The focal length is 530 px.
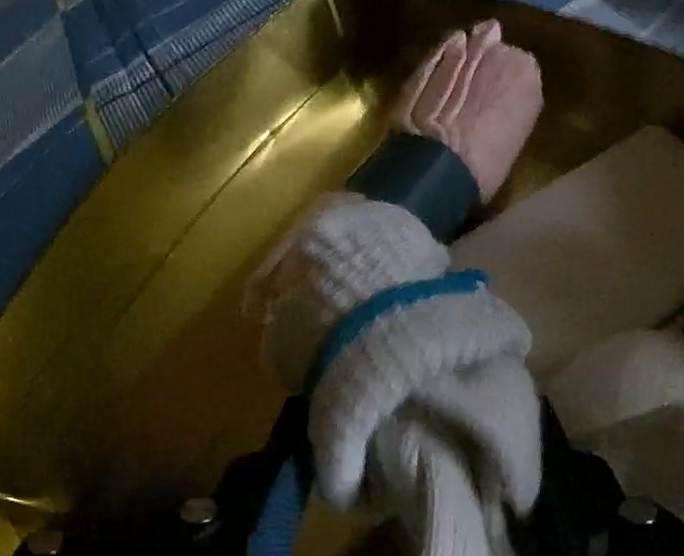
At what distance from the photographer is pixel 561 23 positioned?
0.17m

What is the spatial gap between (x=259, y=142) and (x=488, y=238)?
124 mm

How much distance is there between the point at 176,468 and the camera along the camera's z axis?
0.592 ft

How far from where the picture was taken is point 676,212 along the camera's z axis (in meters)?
0.14

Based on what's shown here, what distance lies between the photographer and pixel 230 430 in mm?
181

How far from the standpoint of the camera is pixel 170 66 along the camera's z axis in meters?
0.29

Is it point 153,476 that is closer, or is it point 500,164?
point 500,164

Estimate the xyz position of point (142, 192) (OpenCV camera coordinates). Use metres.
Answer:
(-0.080, -0.033, 0.199)

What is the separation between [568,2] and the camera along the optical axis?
232mm

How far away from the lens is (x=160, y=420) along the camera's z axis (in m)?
0.19

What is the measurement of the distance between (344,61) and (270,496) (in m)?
0.21

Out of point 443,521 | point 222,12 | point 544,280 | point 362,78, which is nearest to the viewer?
point 443,521

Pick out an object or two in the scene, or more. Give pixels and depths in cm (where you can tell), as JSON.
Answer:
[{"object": "dark band", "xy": [417, 182]}, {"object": "white rolled gloves", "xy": [412, 348], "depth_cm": 9.5}, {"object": "flat cream block", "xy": [608, 224], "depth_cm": 15.0}, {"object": "gold box", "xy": [21, 356], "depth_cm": 17.8}]

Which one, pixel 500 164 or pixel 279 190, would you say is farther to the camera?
pixel 279 190

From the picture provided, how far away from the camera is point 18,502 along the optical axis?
0.19 metres

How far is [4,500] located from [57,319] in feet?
0.29

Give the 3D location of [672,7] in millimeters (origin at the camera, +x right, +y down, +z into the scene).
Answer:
(167, -143, 210)

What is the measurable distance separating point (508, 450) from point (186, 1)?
14.22 inches
